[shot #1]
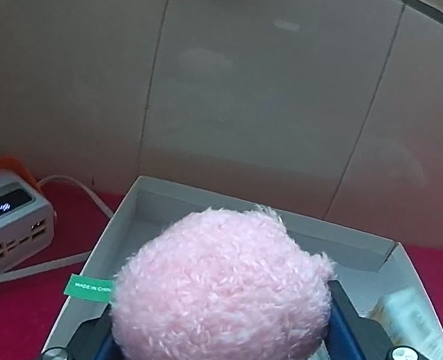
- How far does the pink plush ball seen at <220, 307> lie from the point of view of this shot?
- ~8.2 cm
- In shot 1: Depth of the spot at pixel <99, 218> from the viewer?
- ~28.3 cm
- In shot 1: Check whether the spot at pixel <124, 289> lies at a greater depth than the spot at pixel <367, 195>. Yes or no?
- no
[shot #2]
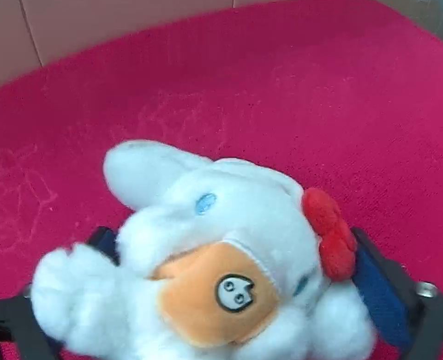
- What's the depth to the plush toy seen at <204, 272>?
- ~6.0 cm
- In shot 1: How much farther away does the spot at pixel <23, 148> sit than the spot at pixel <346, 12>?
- ~3.8 cm
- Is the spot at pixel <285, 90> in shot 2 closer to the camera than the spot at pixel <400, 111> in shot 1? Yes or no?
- yes
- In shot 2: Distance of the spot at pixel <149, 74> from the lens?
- ~18.0 cm
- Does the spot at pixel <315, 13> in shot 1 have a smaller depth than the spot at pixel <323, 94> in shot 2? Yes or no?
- no
